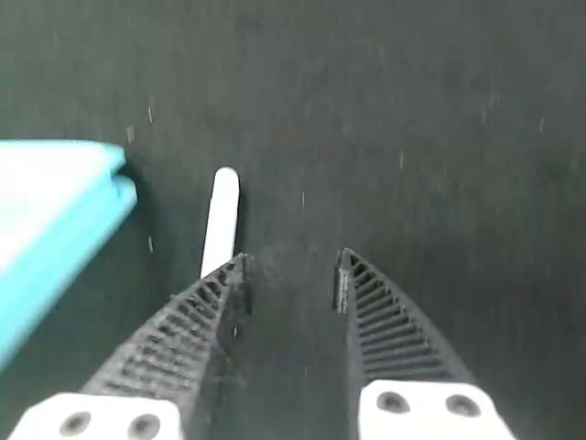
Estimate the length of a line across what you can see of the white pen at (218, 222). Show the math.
True size ~ 1.5 cm
Opposite edges: (207, 221), (236, 225)
Size in pixels = sqrt((236 - 207)**2 + (225 - 221)**2) = 29 px
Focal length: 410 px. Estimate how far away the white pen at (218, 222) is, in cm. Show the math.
Depth = focal length * true size / size in pixels = 410 * 1.5 / 29 = 21.2 cm
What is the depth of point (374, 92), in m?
0.210
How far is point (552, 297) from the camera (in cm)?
17.6
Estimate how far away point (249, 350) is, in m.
0.186
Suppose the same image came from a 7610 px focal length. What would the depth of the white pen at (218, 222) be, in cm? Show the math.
Depth = focal length * true size / size in pixels = 7610 * 1.5 / 29 = 393.6 cm
